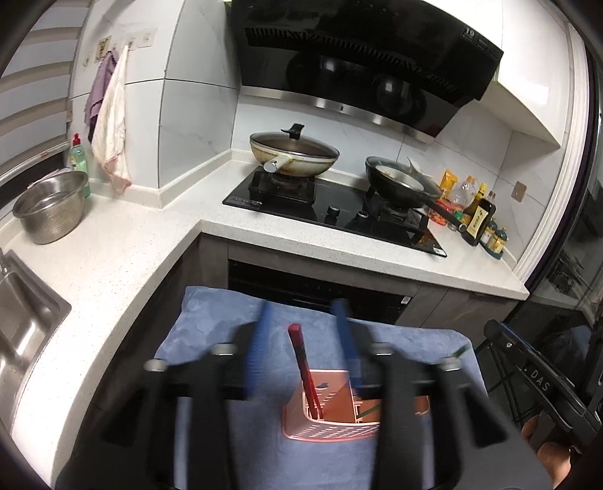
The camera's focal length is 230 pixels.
- what is distance of the point at (455, 308) to the camera
- about 70.1cm
- Which one's nearer, the point at (382, 299) or the point at (250, 306)?
- the point at (250, 306)
- How much distance separates the camera from the point at (283, 314)?
- about 44.8cm
